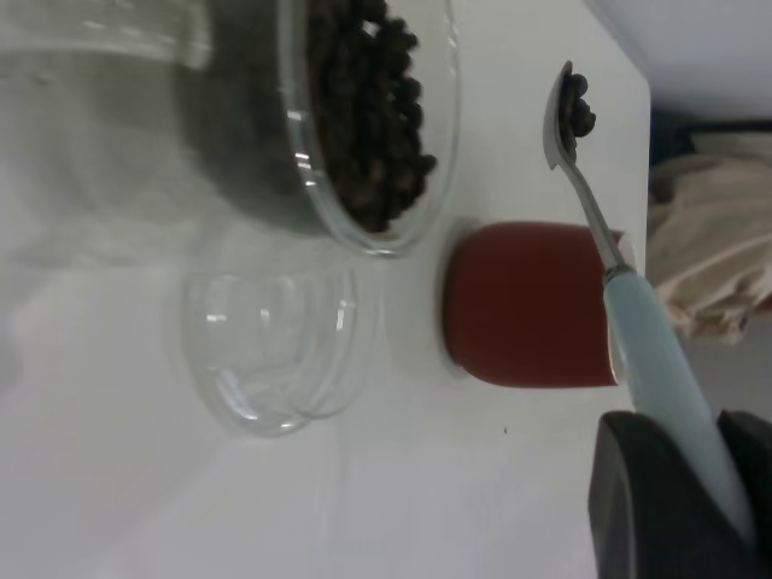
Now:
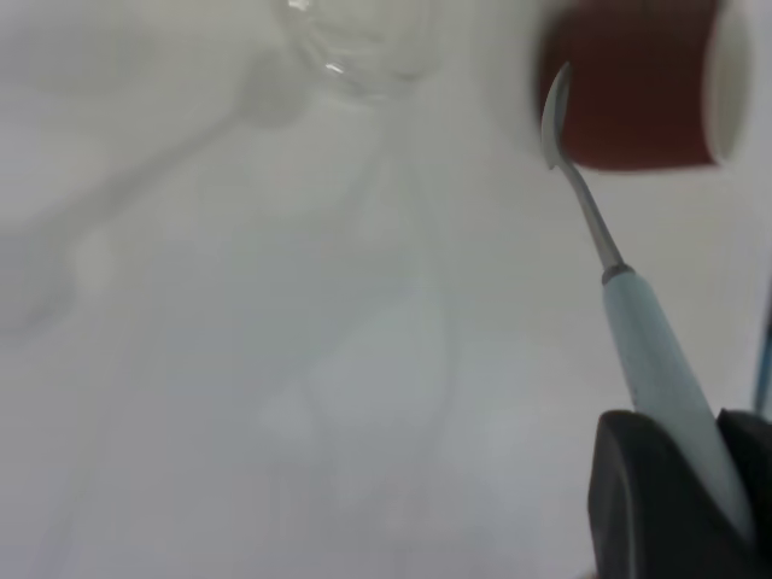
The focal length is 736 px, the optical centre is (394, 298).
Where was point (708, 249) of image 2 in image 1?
hidden
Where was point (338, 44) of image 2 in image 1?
[253, 379]
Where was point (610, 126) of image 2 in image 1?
[514, 360]
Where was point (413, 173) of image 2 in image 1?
[334, 463]
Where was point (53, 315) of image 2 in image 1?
out of view
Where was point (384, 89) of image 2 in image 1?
[300, 399]
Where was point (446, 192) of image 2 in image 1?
[367, 463]
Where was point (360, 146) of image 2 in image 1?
[282, 467]
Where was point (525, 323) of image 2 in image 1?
[449, 545]
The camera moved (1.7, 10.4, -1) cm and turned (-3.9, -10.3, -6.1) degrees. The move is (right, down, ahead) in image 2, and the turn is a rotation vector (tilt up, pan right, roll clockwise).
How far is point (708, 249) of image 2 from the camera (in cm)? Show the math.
Same point in image 1: hidden, so can't triangulate
Estimated depth ≈ 67.9 cm
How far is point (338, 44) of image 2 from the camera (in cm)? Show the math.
Same point in image 1: (253, 379)
Lens distortion: small
Corrected for the turn = (253, 379) rotated by (3.9, 10.3, 6.1) degrees = (382, 319)
Disparity in y = 319 − 44 = 275 px
Pixels from centre = 319 − 298 = 21 px
Depth = (focal length × move down − pixels from centre × move ahead) / disparity = (736 × 10.4 − 21 × (-1)) / 275 = (7654.4 − (-21)) / 275 = 7675.4 / 275 = 27.9 cm
